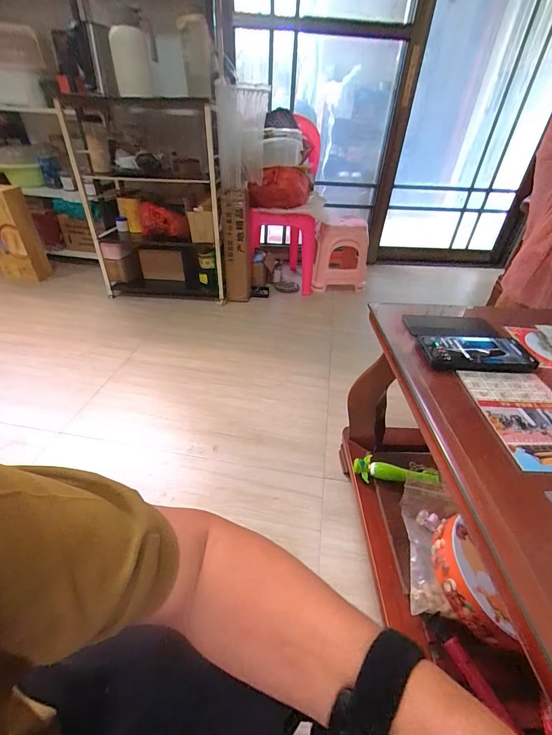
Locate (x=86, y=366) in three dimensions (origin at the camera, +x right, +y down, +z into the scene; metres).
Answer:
(-0.737, -0.006, 1.281)

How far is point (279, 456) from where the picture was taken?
37.97 inches

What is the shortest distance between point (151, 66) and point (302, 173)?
84.8 cm

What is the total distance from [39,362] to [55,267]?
1.075 m

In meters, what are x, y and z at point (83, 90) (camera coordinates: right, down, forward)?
(-1.041, -1.500, 1.778)

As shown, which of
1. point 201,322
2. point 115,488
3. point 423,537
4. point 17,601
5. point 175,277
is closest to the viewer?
point 17,601

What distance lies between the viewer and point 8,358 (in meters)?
1.298

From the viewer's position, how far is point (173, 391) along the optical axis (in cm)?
117.6

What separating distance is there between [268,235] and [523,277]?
5.823ft

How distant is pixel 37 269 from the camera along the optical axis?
1884 millimetres

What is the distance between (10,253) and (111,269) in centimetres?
59.9

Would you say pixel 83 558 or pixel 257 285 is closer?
pixel 83 558

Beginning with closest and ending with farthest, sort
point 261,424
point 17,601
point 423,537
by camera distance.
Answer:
point 17,601 < point 423,537 < point 261,424

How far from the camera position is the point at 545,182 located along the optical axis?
1.124m

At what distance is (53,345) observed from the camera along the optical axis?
1.379 metres

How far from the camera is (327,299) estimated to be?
192.4 cm

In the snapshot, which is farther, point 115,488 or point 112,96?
point 112,96

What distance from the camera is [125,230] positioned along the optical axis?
173.2 centimetres

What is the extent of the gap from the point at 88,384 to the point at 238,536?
1.153 metres

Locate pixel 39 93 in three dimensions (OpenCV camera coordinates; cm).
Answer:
(-120.3, -139.3, 167.1)

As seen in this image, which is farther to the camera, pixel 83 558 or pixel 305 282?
pixel 305 282

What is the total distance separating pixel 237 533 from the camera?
249 mm

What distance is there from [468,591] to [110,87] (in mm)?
2416
